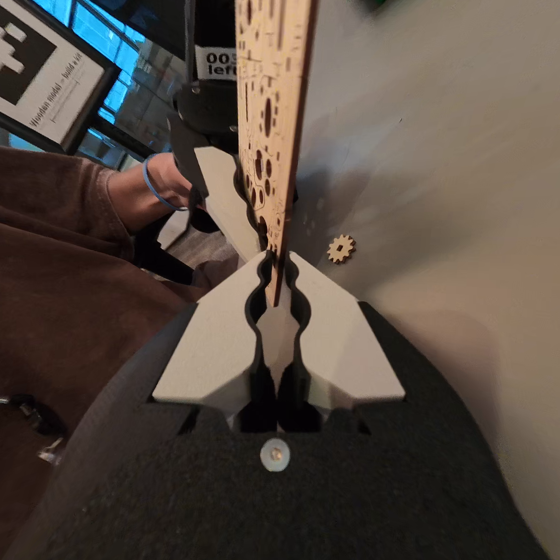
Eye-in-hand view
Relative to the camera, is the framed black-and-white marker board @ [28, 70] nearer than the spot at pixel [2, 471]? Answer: Nope.
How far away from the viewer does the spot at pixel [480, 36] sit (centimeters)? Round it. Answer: 15 cm.
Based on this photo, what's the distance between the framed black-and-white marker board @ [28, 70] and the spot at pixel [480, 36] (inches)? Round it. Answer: Roughly 26 in.
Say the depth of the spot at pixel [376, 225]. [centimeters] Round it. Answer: Depth: 16 cm.
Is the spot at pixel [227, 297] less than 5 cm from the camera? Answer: Nope.
